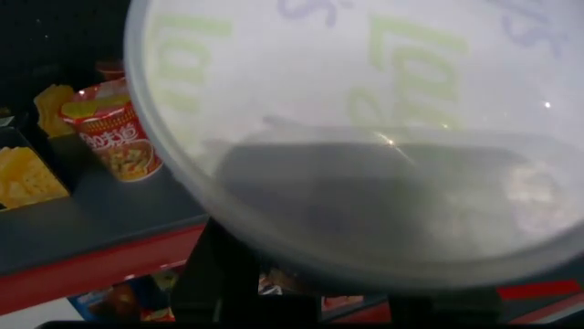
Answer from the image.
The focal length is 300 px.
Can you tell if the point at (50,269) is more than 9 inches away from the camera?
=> Yep
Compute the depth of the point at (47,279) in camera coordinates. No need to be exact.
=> Roughly 30 centimeters
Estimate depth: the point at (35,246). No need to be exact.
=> Roughly 31 centimeters
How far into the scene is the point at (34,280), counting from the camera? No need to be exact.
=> Roughly 30 centimeters
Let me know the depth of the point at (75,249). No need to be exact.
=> Roughly 31 centimeters
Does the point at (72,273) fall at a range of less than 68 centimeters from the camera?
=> Yep
